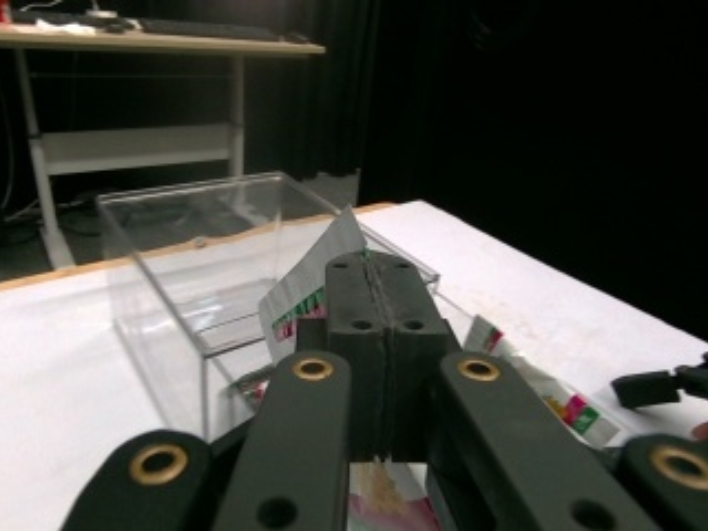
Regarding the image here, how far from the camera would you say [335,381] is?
68mm

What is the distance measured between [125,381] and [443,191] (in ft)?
4.085

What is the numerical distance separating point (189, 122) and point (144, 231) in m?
1.747

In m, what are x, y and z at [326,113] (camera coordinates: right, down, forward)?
(-0.140, -0.750, 2.370)

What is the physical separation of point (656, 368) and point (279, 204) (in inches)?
14.20

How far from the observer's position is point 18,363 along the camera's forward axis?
325 mm

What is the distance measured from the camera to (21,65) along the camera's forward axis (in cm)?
130.0

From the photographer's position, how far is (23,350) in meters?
0.337

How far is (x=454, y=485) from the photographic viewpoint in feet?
0.237

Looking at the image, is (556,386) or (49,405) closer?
(556,386)

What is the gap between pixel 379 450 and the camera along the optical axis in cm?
8.3

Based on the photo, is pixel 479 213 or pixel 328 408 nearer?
pixel 328 408

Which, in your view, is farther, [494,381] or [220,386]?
[220,386]

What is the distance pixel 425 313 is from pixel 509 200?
49.96 inches

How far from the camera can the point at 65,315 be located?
1.236 feet

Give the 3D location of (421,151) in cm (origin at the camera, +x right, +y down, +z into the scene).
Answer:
(19.7, -33.7, 143.9)

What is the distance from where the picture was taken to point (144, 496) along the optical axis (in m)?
0.049
